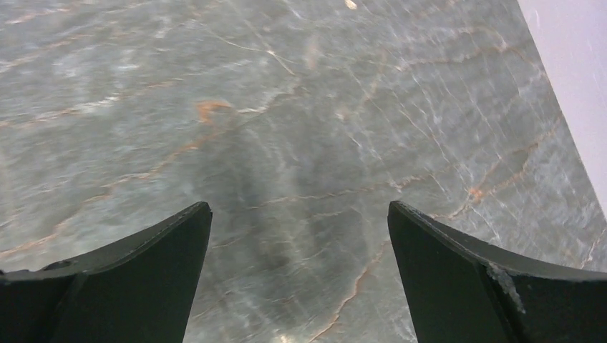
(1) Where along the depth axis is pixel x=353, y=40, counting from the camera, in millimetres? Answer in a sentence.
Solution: Along the camera's viewing axis, pixel x=353, y=40 is 212 millimetres out.
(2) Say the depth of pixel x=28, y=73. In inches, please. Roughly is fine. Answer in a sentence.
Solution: Seen from the camera, pixel x=28, y=73 lies at a depth of 6 inches.
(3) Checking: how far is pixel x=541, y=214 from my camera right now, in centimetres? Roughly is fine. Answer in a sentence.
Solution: The distance between the lens and pixel x=541, y=214 is 22 centimetres.
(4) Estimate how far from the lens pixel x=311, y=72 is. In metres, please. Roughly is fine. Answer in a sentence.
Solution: In camera coordinates, pixel x=311, y=72 has a depth of 0.20 metres.
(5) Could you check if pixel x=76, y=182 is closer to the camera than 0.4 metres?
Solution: yes
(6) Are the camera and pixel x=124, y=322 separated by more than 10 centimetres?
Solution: no
